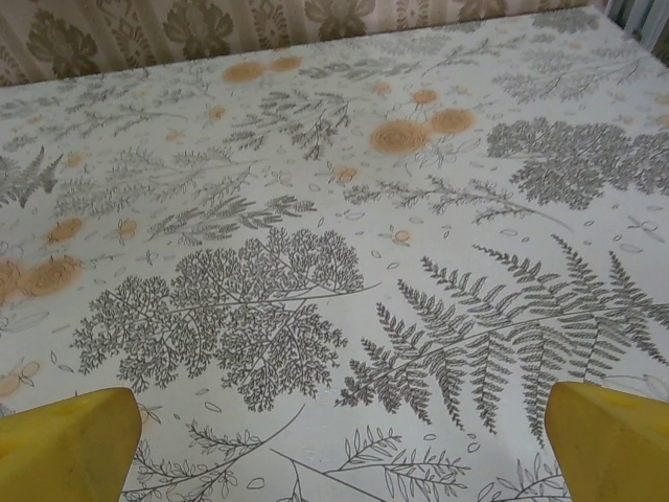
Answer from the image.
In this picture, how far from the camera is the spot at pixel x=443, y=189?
approx. 25.4 cm

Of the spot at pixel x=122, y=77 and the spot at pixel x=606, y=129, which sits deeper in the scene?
the spot at pixel x=122, y=77

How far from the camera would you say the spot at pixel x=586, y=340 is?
approx. 18.3 cm

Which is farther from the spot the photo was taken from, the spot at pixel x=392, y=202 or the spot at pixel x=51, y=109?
the spot at pixel x=51, y=109

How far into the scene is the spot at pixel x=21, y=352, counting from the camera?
approx. 21.2 cm

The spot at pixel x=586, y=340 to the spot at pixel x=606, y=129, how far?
approx. 16.8 cm

